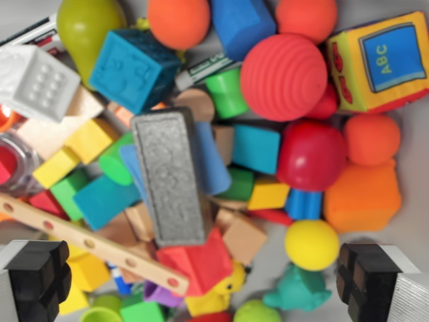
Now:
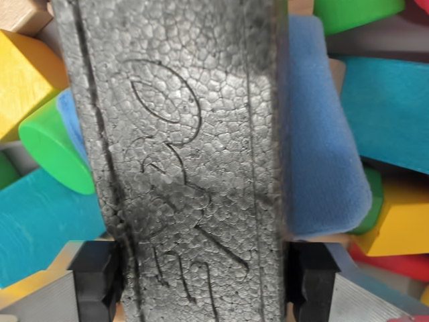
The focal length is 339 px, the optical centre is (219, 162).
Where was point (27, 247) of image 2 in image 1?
[101, 208]
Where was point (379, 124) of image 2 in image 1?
[247, 152]
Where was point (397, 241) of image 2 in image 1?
[261, 202]
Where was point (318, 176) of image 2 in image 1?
[211, 173]
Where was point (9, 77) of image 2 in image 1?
[93, 137]
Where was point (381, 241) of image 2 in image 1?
[254, 202]
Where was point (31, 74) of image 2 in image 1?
[103, 135]
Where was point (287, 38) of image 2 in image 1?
[197, 130]
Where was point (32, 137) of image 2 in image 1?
[106, 162]
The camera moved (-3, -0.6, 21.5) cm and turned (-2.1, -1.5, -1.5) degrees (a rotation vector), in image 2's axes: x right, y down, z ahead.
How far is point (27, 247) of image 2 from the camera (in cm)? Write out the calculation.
Same point in image 1: (101, 208)
Lens distortion: small
Corrected for the turn = (101, 208) rotated by (2.1, 1.5, 1.5) degrees = (110, 192)
Disparity in x = 110 - 27 = 83 px
Pixels from centre = 110 - 219 = -109 px
Depth = (focal length * move right - pixels from centre * move ahead) / disparity = (339 * (-3) - (-109) * 21.5) / 83 = (-1017 - (-2343.5)) / 83 = 1326.5 / 83 = 16.0 cm
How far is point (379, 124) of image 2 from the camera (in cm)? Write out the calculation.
Same point in image 1: (247, 152)
Lens distortion: small
Corrected for the turn = (247, 152) rotated by (2.1, 1.5, 1.5) degrees = (256, 140)
Disparity in x = 256 - 379 = -123 px
Pixels from centre = 256 - 219 = 37 px
Depth = (focal length * move right - pixels from centre * move ahead) / disparity = (339 * (-3) - 37 * 21.5) / (-123) = (-1017 - 795.5) / (-123) = -1812.5 / (-123) = 14.7 cm
